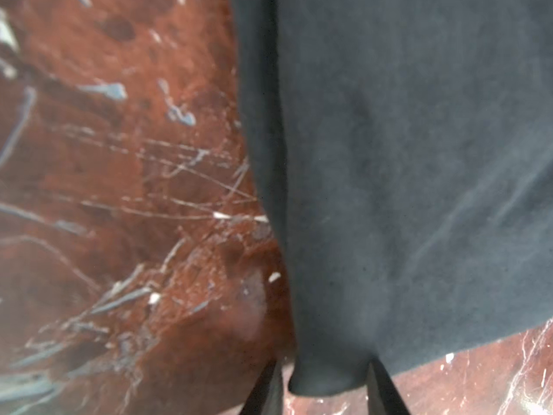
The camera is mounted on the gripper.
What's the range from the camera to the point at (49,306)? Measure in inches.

~3.0 inches

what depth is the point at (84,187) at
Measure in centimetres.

~7.0 centimetres

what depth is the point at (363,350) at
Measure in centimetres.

~9.1 centimetres

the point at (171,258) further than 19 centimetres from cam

no

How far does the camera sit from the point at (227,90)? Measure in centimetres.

~7.1 centimetres

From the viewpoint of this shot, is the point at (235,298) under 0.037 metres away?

no

